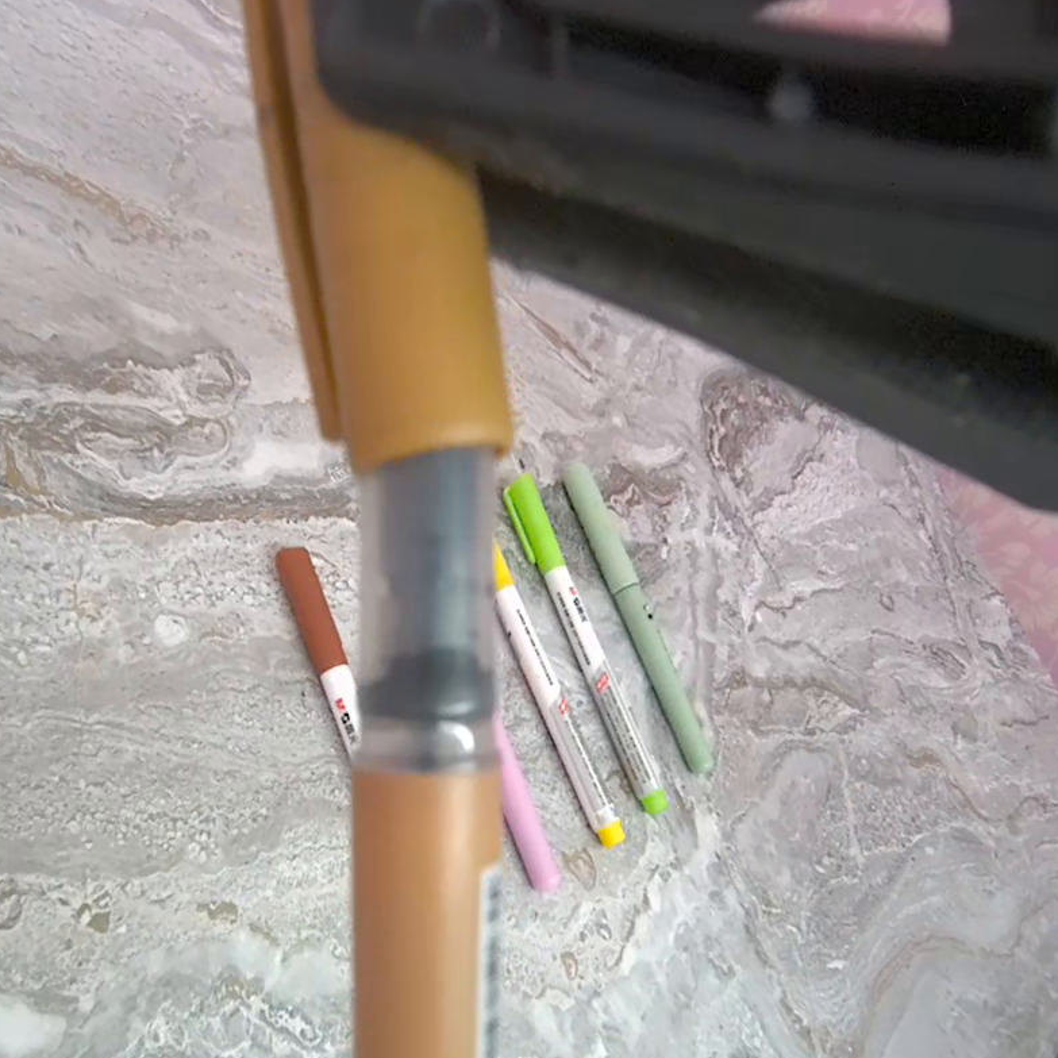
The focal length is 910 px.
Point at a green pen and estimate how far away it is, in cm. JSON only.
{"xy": [595, 518], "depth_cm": 40.3}
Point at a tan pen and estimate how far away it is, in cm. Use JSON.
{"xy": [379, 208], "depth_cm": 6.4}
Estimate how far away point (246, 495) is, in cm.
32.1
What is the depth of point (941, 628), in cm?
55.2
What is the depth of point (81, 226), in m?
0.33
